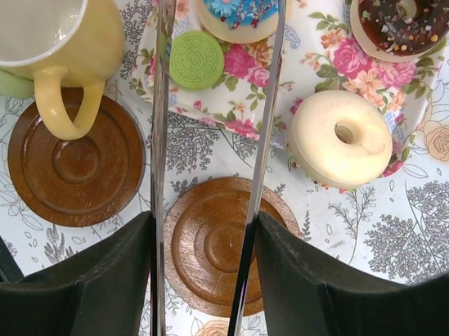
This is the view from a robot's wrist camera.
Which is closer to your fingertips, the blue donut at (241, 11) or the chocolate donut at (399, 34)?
blue donut
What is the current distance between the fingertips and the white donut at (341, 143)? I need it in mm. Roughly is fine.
111
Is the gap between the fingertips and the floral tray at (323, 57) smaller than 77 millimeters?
no
